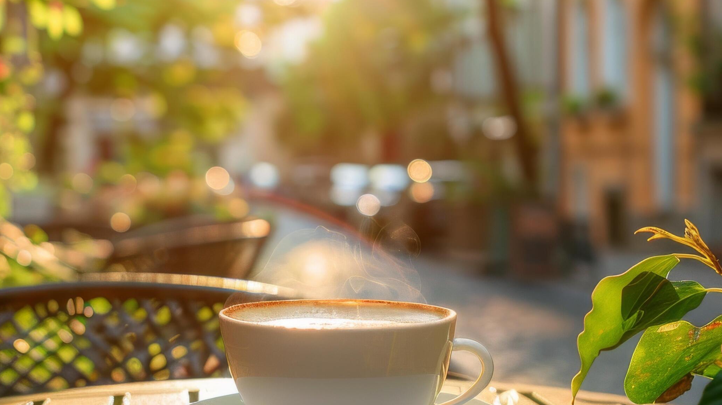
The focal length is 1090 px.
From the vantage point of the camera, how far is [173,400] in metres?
1.61

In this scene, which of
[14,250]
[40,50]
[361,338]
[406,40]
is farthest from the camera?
[406,40]

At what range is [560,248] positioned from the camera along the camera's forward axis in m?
13.1

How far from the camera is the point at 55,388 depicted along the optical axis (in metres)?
2.29

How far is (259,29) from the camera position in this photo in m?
12.6

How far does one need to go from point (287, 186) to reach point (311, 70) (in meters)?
8.57

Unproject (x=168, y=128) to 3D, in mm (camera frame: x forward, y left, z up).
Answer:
(14626, 2561, 994)

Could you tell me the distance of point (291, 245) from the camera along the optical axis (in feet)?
60.8

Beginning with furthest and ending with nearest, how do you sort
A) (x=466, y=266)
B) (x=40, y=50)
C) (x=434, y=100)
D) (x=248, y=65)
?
(x=434, y=100) → (x=248, y=65) → (x=466, y=266) → (x=40, y=50)

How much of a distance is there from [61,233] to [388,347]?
5.53m

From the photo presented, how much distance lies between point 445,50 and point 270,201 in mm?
7957

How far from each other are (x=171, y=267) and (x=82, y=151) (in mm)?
36571

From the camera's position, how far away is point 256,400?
1176 millimetres

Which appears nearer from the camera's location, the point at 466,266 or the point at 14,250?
the point at 14,250

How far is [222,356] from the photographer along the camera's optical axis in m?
2.37

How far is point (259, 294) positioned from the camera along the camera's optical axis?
2.19 metres

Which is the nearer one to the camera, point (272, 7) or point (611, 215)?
point (272, 7)

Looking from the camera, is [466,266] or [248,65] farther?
[248,65]

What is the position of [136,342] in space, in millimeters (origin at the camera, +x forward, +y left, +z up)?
(2332, 472, -295)

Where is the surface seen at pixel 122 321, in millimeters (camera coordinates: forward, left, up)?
(2290, 491, -245)

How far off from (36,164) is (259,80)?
4425 centimetres

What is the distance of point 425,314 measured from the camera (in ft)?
4.08

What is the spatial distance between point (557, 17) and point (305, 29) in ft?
11.7
